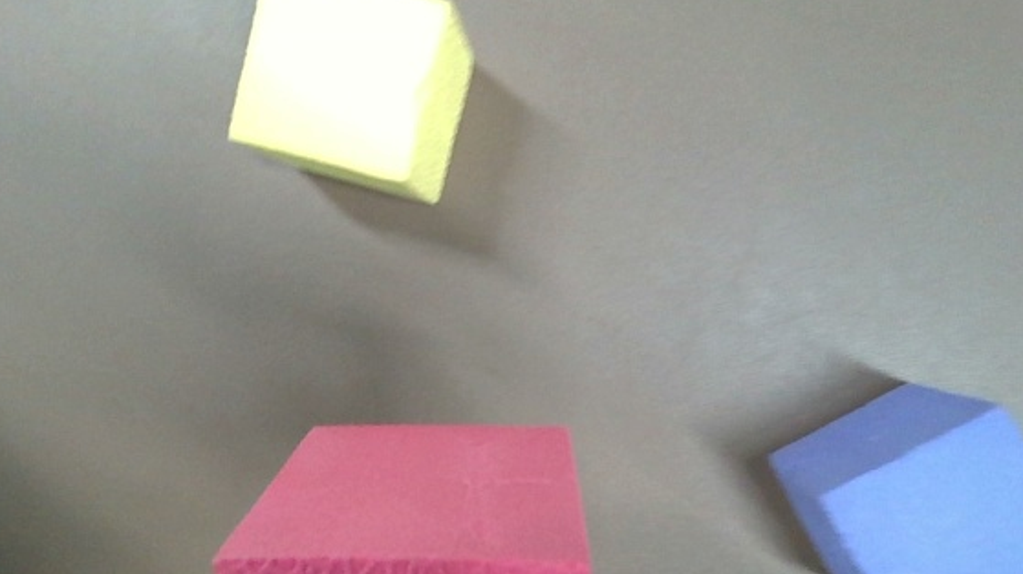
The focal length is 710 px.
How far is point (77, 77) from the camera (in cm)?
30.5
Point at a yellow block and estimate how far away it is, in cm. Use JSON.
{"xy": [355, 70], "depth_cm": 22.8}
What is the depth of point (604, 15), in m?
0.272
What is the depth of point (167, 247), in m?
0.306
